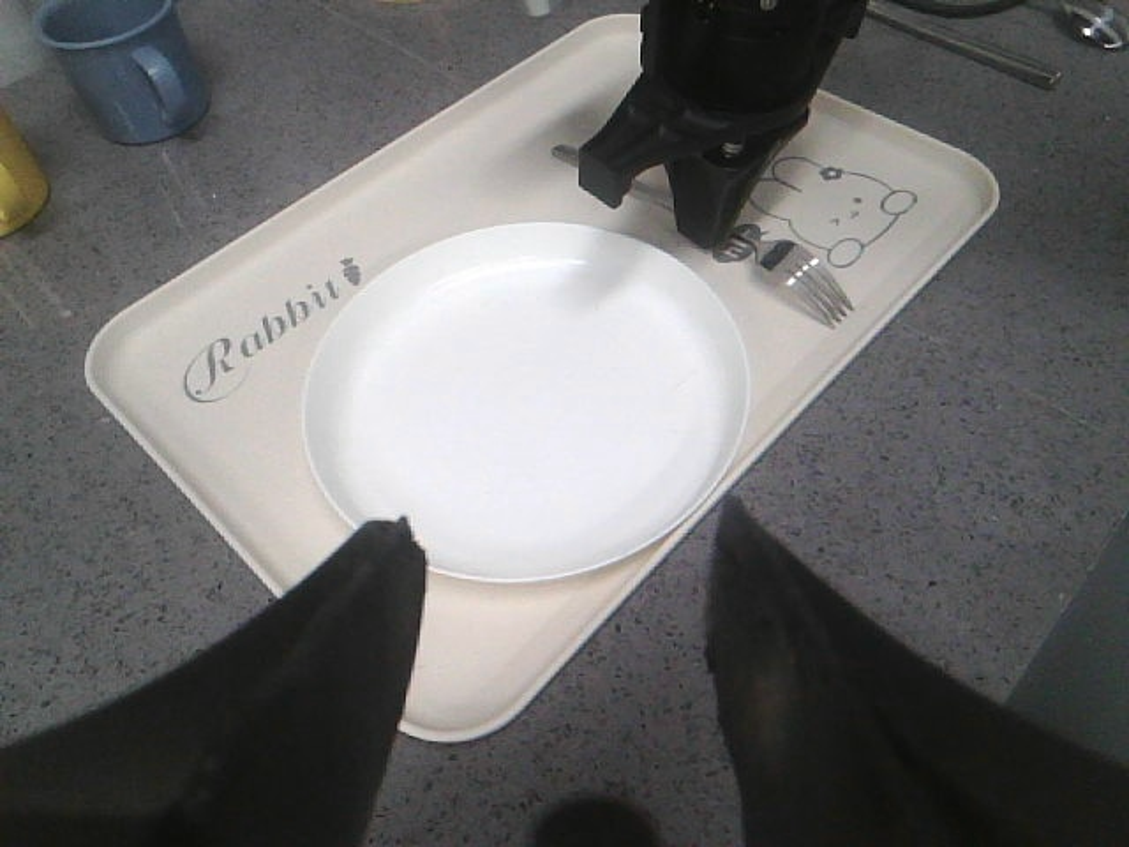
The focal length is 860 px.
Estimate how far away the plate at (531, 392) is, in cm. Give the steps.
Physical size: about 18.2 cm
Edges: (304, 402), (748, 402)
Apparent size = 748 - 304 = 444 px
Depth = focal length * physical size / apparent size = 860 * 18.2 / 444 = 35.3 cm
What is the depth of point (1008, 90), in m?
0.488
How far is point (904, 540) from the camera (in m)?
0.327
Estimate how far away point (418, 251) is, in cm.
40.5
